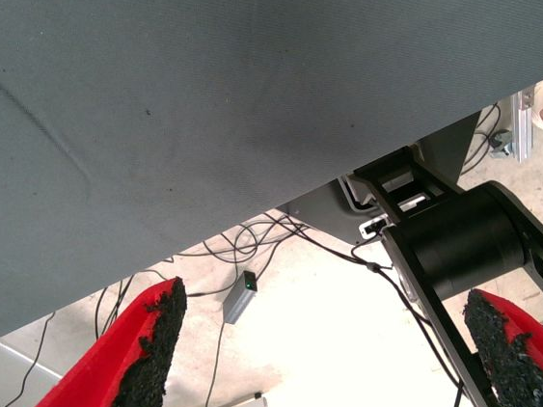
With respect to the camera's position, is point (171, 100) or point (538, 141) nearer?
point (171, 100)

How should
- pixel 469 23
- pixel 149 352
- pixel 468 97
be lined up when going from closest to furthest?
pixel 149 352 → pixel 469 23 → pixel 468 97

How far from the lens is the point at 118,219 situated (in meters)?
0.218

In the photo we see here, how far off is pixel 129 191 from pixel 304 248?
123.8cm

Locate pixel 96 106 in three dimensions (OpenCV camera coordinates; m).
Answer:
(-0.082, -0.046, 0.181)

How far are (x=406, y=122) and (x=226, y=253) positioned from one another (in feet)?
4.042

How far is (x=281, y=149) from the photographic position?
20.6cm

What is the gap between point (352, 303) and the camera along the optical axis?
162.3 cm

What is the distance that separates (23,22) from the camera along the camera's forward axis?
0.159 meters

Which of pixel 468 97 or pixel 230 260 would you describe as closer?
pixel 468 97

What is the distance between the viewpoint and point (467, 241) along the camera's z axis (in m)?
0.461

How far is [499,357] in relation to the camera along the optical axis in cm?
7.7

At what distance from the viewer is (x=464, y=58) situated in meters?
0.190

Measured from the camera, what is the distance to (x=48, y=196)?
20.5 centimetres

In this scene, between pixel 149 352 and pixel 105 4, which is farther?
pixel 105 4

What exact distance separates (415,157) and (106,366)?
76.1 cm

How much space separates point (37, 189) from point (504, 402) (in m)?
0.219

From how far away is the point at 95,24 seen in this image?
0.533 ft

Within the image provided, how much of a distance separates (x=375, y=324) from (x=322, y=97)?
1717mm

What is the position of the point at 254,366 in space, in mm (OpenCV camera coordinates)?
(-83, 787, 1806)

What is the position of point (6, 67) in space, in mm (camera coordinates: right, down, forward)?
(-114, -59, 168)

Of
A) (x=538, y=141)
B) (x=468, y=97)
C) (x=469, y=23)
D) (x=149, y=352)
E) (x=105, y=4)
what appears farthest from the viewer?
(x=538, y=141)

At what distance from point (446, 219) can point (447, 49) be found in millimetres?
344
